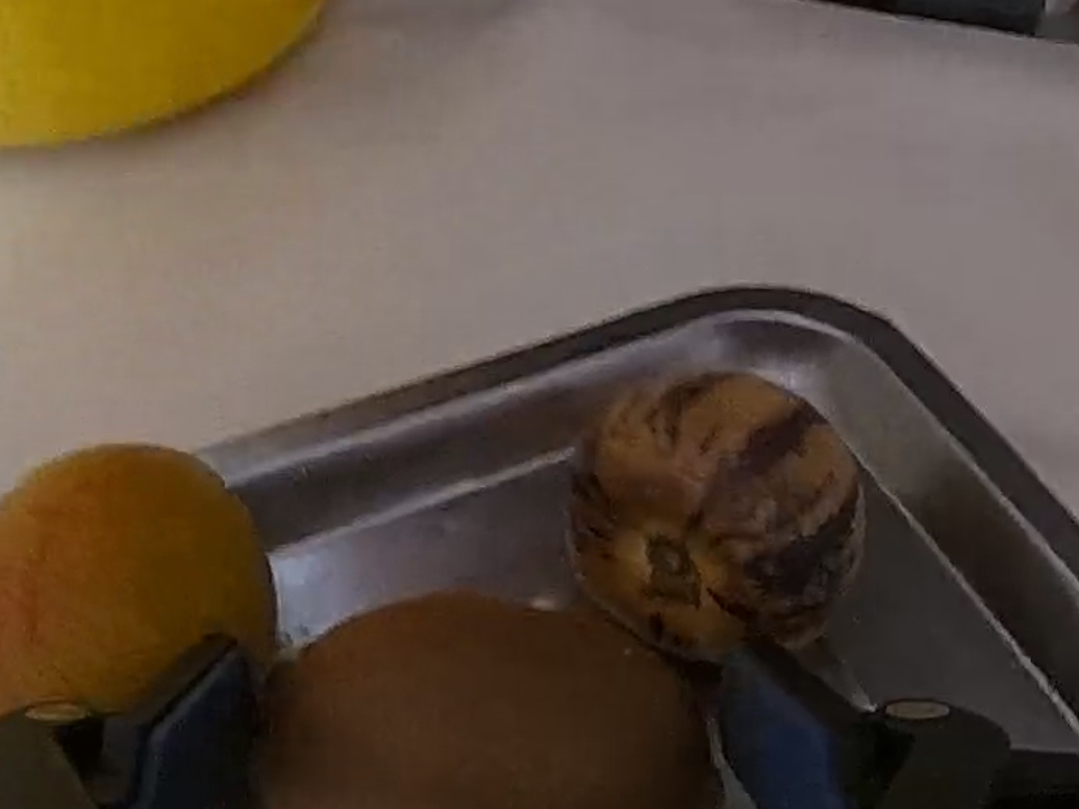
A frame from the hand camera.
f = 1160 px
<question>Is there more horizontal room between the yellow bowl at (88, 2) and the right edge of the photo than between it and the left edge?
(1) yes
(2) no</question>
<answer>(1) yes</answer>
<question>Which direction word would mislead someone about where the striped melon is relative to the kiwi, right or left?
(1) left
(2) right</question>
<answer>(1) left</answer>
<question>If this photo were flipped horizontally, left to right, would the striped melon be on the left or right side of the kiwi?
(1) left
(2) right</question>
<answer>(1) left</answer>
<question>Does `assert z(the kiwi) >= z(the striped melon)` pass, with z the distance along the camera's optical axis?
(1) no
(2) yes</question>
<answer>(1) no</answer>
<question>First claim: the striped melon is nearer the camera than the kiwi. Second claim: the kiwi is nearer the camera than the striped melon. Which is false, the second claim or the first claim?
(1) the second claim
(2) the first claim</question>
<answer>(2) the first claim</answer>
